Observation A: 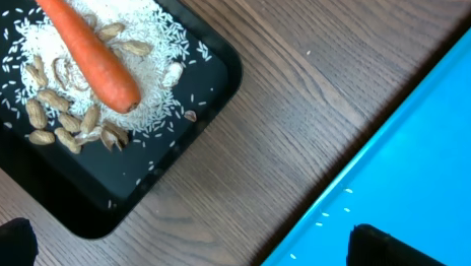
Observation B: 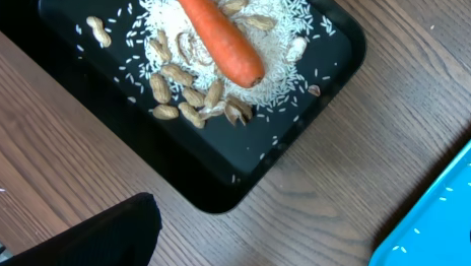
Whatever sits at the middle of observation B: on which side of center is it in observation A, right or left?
left
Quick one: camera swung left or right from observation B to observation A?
right
